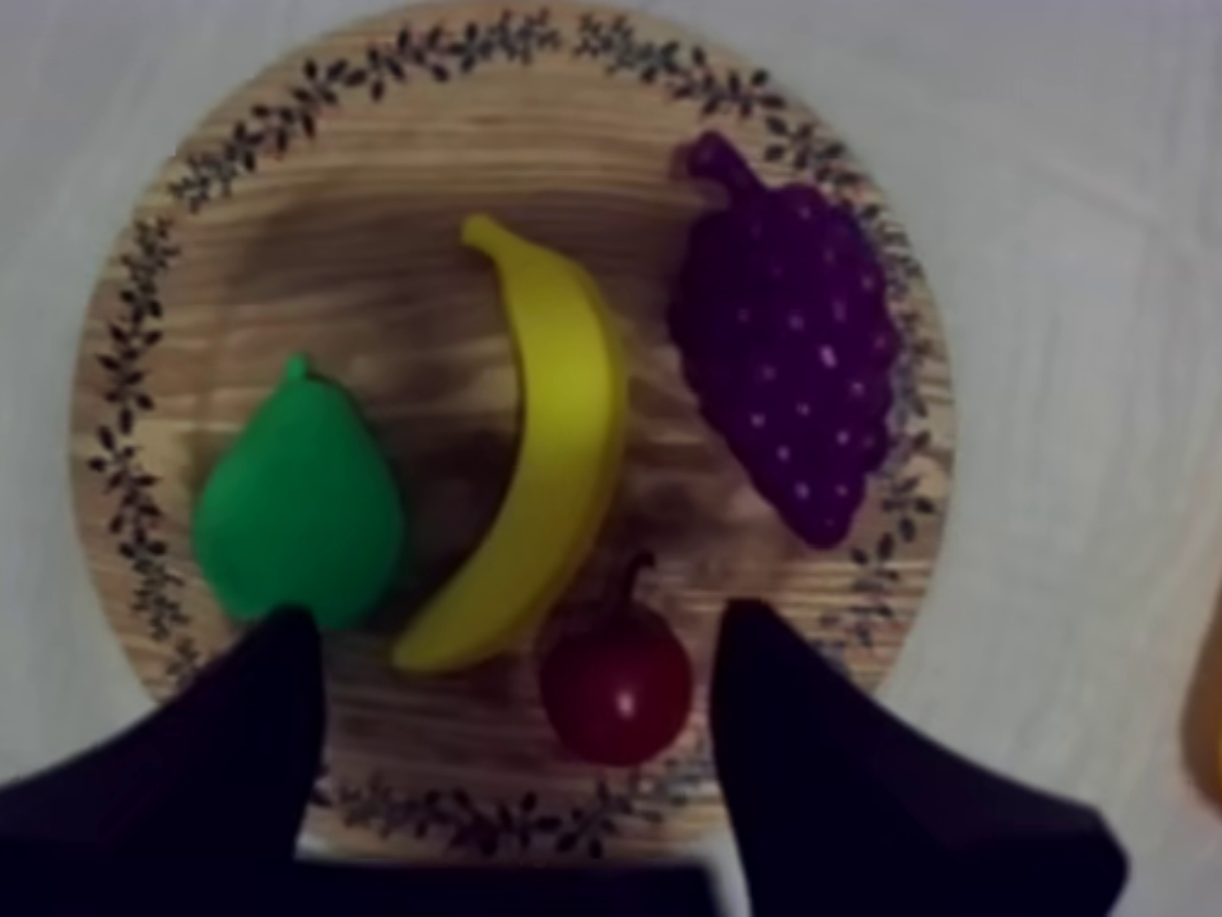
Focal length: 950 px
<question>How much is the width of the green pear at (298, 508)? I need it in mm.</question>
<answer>64 millimeters</answer>
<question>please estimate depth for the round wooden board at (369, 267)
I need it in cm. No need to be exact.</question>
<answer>31 centimeters</answer>
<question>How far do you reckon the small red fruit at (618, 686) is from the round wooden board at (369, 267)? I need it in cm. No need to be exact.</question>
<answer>16 centimeters</answer>
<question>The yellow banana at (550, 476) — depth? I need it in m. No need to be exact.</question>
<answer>0.28 meters</answer>
